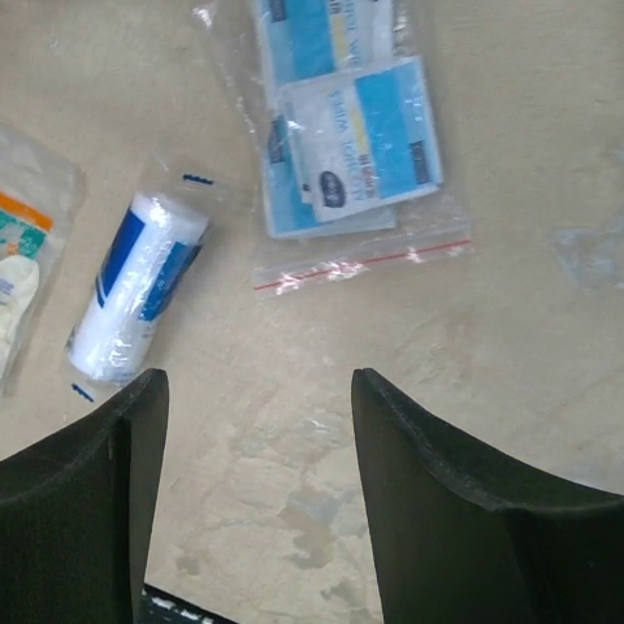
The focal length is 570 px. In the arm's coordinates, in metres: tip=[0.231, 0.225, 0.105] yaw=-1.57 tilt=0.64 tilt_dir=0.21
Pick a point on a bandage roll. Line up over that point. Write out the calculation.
Bandage roll: pixel (156, 241)
Where the gripper would land: (297, 295)
Error right in the picture: about -0.051 m
Error up in the picture: about 0.027 m
Picture right, in the arm's axes = (cos(yaw), sin(yaw)) = (cos(-1.57), sin(-1.57)) = (0.001, -1.000)
Picture up, in the arm's axes = (-sin(yaw), cos(yaw)) = (1.000, 0.001)
Move = error right * picture right + error up * picture up = -0.051 * (0.001, -1.000) + 0.027 * (1.000, 0.001) = (0.027, 0.051) m
Target = tip + move = (0.231, 0.225) + (0.027, 0.051) = (0.258, 0.276) m
Length of the move = sqrt(0.027^2 + 0.051^2) = 0.058 m
Lined up already (within 0.02 m)? 0.058 >= 0.02, so no
